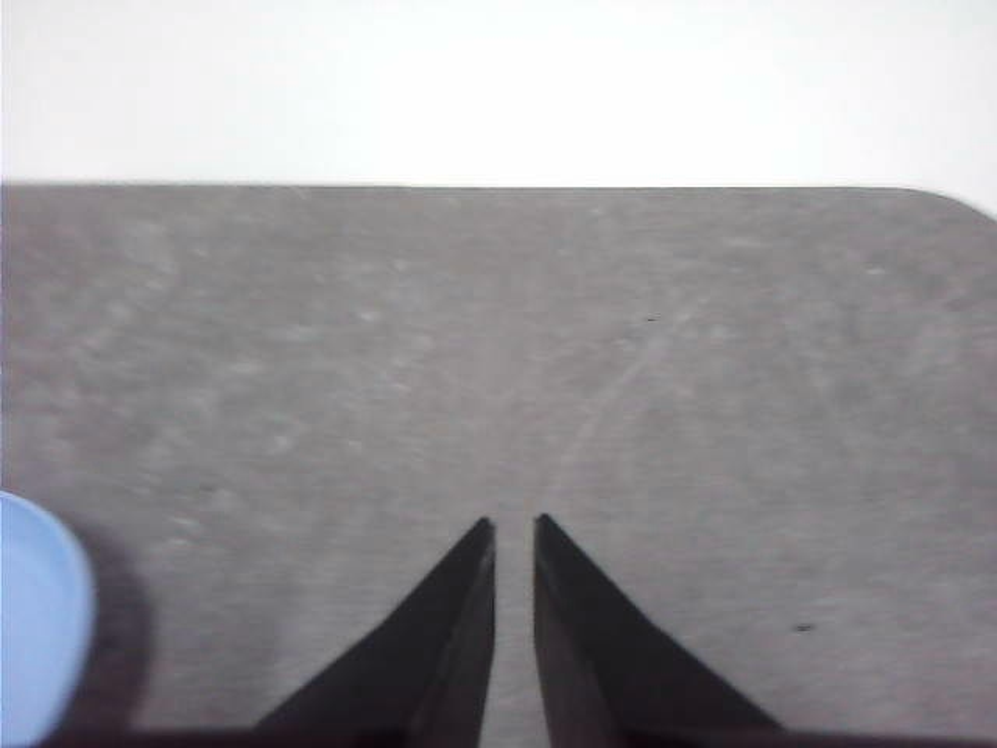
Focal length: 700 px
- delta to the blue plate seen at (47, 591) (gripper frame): Left 168 millimeters / down 94 millimeters / forward 105 millimeters.
